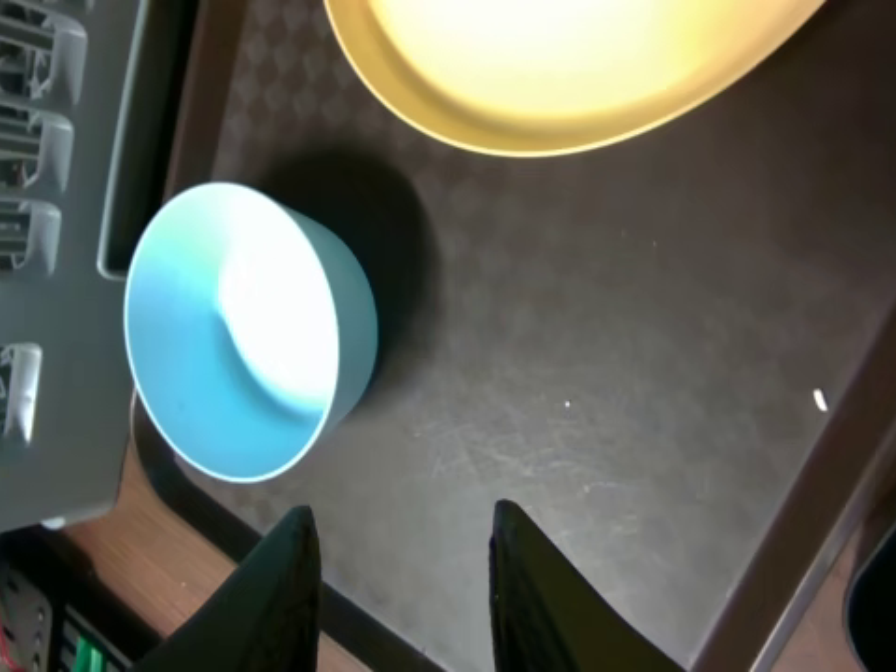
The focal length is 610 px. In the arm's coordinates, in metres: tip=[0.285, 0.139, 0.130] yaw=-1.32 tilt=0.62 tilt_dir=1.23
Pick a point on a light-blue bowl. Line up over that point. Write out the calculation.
Light-blue bowl: at (251, 310)
Where the gripper would land: (594, 400)
Error right in the picture ≈ -0.162 m
Error up in the picture ≈ 0.026 m
Picture right, in the arm's axes = (cos(yaw), sin(yaw)) = (cos(-1.32), sin(-1.32)) = (0.248, -0.969)
Picture up, in the arm's axes = (-sin(yaw), cos(yaw)) = (0.969, 0.248)
Move = error right × picture right + error up × picture up = -0.162 × (0.248, -0.969) + 0.026 × (0.969, 0.248) = (-0.015, 0.163) m
Target = tip + move = (0.285, 0.139) + (-0.015, 0.163) = (0.270, 0.302) m
Distance to move = √((-0.015)² + 0.163²) = 0.164 m
Lined up before moving (within 0.02 m)? 0.164 ≥ 0.02, so no
